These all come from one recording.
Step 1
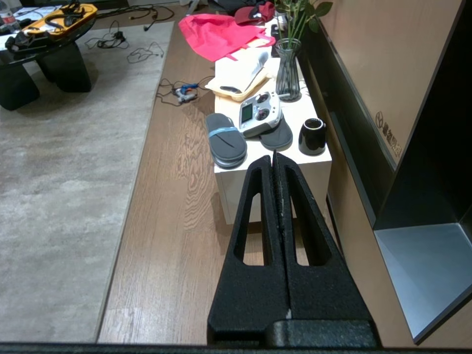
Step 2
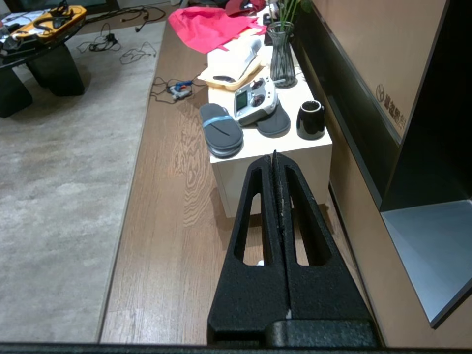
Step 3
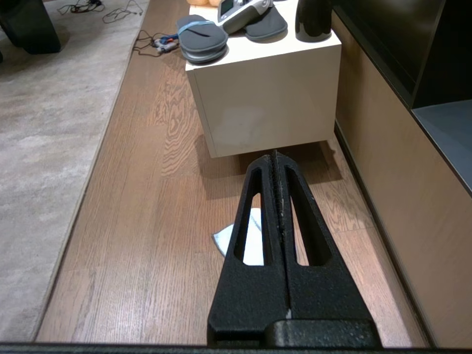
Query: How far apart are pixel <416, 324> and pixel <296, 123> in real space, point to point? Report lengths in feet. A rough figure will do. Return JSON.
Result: {"value_ft": 2}
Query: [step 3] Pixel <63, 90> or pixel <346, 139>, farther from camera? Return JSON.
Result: {"value": "pixel <63, 90>"}
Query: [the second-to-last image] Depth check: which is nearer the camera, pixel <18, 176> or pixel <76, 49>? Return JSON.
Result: {"value": "pixel <18, 176>"}
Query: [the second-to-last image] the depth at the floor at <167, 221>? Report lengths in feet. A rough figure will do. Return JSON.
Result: {"value_ft": 4}
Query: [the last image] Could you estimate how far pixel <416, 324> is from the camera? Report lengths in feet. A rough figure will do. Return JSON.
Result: {"value_ft": 2}
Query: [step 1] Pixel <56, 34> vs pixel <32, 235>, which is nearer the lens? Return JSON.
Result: {"value": "pixel <32, 235>"}
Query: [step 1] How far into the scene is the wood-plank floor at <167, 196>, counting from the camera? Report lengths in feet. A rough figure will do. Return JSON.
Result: {"value_ft": 5}
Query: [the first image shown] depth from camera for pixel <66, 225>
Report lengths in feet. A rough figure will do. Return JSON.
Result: {"value_ft": 5}
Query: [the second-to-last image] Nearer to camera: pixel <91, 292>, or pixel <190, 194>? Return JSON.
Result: {"value": "pixel <91, 292>"}
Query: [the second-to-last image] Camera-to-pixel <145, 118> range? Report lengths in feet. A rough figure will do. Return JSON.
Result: {"value_ft": 6}
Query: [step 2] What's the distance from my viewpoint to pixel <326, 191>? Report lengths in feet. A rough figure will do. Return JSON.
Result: {"value_ft": 4}
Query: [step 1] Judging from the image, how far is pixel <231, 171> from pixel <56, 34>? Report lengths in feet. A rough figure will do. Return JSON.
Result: {"value_ft": 5}
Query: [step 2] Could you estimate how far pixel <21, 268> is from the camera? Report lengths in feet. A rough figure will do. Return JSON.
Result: {"value_ft": 4}
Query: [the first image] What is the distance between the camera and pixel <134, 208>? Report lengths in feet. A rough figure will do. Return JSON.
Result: {"value_ft": 5}
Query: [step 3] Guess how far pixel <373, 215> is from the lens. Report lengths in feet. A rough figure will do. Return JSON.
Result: {"value_ft": 3}
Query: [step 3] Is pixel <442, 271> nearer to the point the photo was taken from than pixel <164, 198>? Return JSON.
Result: {"value": true}
